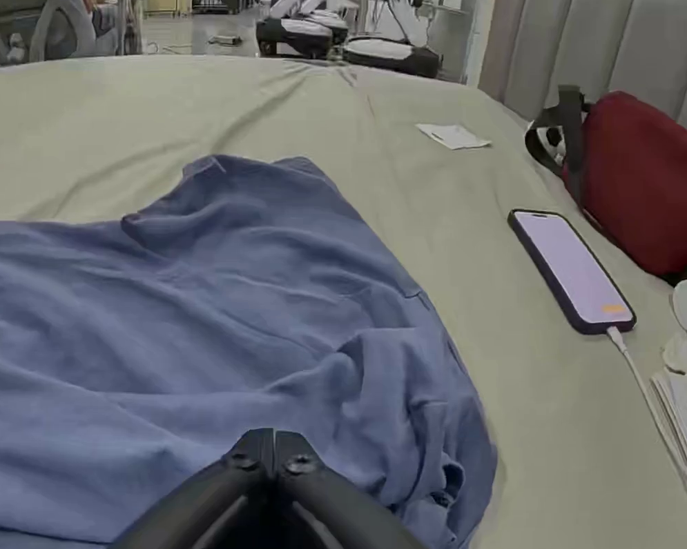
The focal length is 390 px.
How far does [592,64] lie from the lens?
21.20 inches

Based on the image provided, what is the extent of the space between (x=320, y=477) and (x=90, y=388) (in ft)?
0.477

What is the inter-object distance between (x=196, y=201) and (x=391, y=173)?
0.225 metres

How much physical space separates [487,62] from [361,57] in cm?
193.7

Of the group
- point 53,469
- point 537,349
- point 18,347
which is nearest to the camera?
point 53,469

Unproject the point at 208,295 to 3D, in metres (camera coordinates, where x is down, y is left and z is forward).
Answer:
(0.013, 0.080, 0.226)

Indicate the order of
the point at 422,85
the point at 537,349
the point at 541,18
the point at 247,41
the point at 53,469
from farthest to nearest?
the point at 247,41, the point at 422,85, the point at 541,18, the point at 537,349, the point at 53,469

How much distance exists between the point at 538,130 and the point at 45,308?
2.163 ft

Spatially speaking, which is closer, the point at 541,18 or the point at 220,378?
the point at 220,378

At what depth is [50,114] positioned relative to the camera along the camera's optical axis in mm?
440

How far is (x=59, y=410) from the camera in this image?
0.471ft

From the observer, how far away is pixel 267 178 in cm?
31.5

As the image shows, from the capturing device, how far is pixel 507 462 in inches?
7.47

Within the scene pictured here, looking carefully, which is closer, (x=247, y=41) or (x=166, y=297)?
(x=166, y=297)

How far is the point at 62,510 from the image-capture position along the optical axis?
116mm

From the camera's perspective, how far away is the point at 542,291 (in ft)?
1.024

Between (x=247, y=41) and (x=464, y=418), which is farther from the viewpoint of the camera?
(x=247, y=41)

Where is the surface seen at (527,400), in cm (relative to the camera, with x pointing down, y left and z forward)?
(7.8, -11.7, 22.4)

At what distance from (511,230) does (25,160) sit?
533 millimetres

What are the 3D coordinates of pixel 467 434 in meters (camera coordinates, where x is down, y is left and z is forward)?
(0.077, -0.062, 0.178)

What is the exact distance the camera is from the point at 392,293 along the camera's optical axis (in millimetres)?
247

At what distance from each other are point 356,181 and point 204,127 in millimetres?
211

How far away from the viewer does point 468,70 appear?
8.743ft
